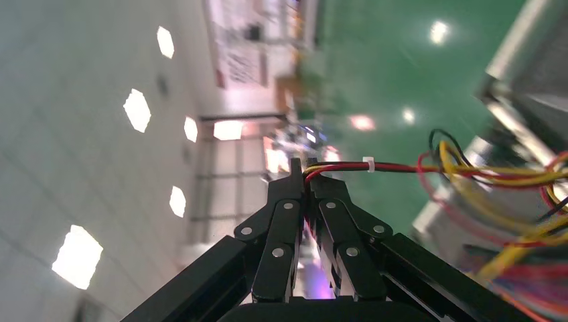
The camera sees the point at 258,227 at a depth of 0.107 meters.
